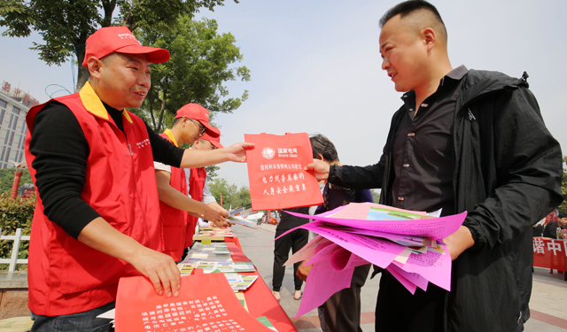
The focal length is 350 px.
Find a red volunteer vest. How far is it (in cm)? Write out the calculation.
Location: (104, 192)
Endpoints: (66, 312), (125, 111)
Apparent size = sqrt((125 - 66)**2 + (312 - 111)**2) = 209 px
Actual size ~ 56.7 cm
Distance = focal length * actual size / apparent size = 350 * 56.7 / 209 = 95.0 cm
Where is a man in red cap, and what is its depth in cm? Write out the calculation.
Location: (178, 185)
Endpoints: (178, 259), (190, 104)
Apparent size = sqrt((190 - 178)**2 + (259 - 104)**2) = 155 px
Actual size ~ 81.5 cm
Distance = focal length * actual size / apparent size = 350 * 81.5 / 155 = 184.0 cm
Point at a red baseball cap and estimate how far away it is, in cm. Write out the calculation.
Location: (120, 45)
Endpoints: (87, 41), (168, 51)
Apparent size = sqrt((168 - 87)**2 + (51 - 41)**2) = 82 px
Actual size ~ 25.0 cm
Distance = focal length * actual size / apparent size = 350 * 25.0 / 82 = 106.7 cm
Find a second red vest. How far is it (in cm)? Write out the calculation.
Location: (174, 214)
Endpoints: (168, 129), (175, 260)
Apparent size = sqrt((175 - 168)**2 + (260 - 129)**2) = 131 px
Actual size ~ 67.9 cm
Distance = focal length * actual size / apparent size = 350 * 67.9 / 131 = 181.4 cm
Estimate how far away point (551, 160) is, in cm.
80.8
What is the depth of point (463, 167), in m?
0.883
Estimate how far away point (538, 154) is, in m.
0.812
